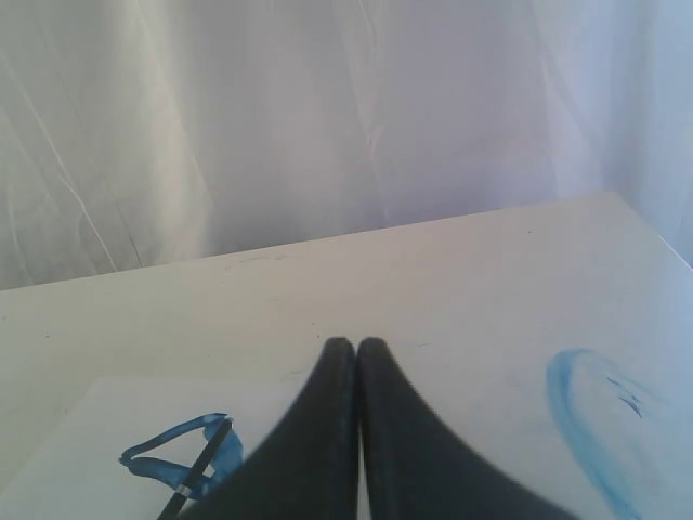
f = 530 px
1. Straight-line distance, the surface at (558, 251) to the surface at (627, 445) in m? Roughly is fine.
0.27
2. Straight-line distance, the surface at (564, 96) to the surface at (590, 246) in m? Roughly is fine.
0.20
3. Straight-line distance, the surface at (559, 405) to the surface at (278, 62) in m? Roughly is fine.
0.51
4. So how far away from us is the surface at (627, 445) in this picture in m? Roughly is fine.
0.39
